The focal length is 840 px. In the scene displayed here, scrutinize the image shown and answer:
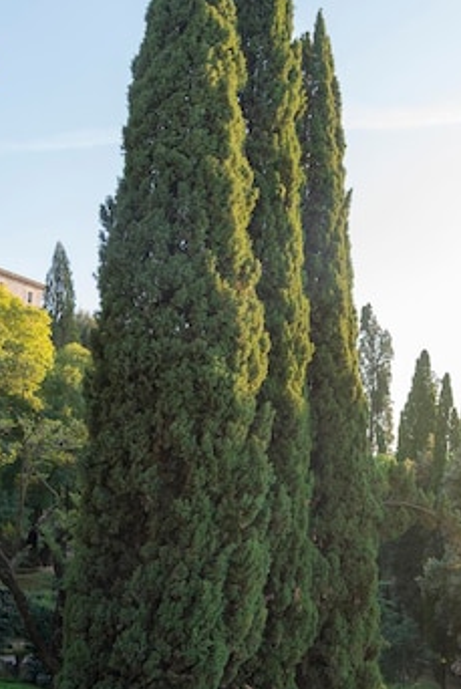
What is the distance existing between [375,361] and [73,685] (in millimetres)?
54736

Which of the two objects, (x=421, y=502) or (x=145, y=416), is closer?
(x=145, y=416)

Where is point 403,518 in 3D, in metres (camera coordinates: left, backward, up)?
(-4.62, -21.88, -4.65)

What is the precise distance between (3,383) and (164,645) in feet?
66.7

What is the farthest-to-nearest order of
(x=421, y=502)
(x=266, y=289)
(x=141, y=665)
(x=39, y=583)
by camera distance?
(x=39, y=583) > (x=421, y=502) > (x=266, y=289) > (x=141, y=665)

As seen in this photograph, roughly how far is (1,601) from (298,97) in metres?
15.6

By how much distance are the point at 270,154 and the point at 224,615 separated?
17.2 feet

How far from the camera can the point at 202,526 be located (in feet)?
25.7

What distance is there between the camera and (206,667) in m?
7.67

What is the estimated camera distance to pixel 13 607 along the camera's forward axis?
21315mm

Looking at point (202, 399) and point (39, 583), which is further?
point (39, 583)

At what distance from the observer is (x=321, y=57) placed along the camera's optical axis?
39.1 feet

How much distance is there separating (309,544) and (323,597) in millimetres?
859

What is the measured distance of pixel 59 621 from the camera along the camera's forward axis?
44.9 ft

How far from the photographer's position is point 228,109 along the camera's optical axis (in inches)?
355

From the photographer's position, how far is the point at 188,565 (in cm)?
775

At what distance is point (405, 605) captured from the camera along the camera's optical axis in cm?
2895

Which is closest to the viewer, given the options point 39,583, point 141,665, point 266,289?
point 141,665

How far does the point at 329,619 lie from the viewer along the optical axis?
9.79 metres

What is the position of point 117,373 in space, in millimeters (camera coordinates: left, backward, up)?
(1099, -8412, -301)

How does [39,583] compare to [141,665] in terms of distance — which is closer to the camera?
[141,665]

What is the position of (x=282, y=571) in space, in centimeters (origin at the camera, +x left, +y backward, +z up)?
(-57, -903, -249)

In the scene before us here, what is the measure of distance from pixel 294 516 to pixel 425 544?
21.2m
